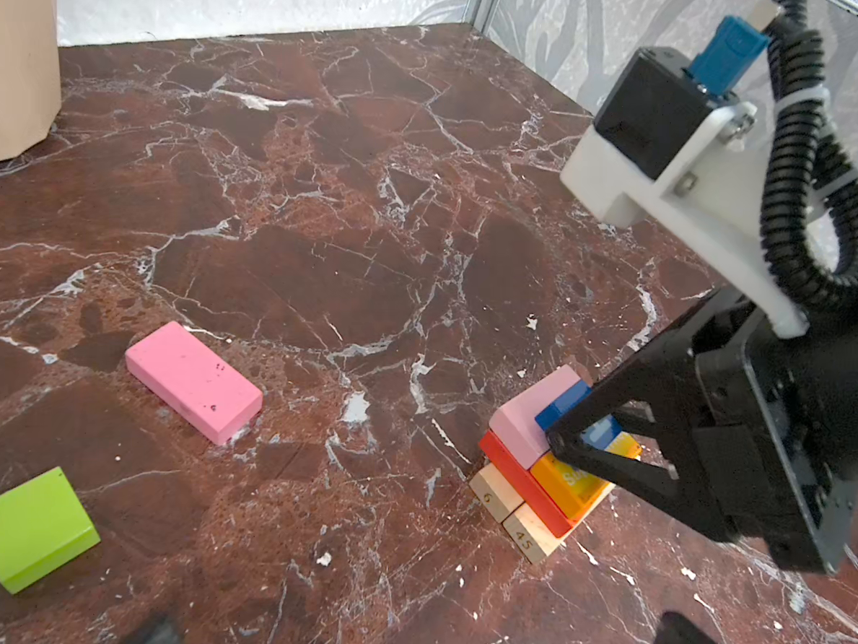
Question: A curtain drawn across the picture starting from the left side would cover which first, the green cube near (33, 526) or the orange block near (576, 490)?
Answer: The green cube.

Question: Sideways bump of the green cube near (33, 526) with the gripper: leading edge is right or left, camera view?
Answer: Left.

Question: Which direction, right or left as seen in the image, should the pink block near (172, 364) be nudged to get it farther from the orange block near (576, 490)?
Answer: Left.

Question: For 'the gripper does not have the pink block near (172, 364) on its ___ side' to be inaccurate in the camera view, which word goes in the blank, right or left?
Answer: Left.

